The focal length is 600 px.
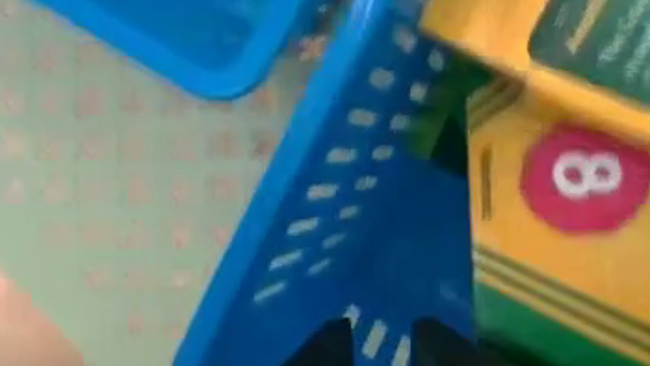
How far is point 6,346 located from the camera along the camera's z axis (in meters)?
0.34

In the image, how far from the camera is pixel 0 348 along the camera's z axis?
1.120 ft

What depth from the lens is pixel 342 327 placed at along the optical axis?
0.10 meters

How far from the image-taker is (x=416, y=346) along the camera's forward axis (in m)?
0.10
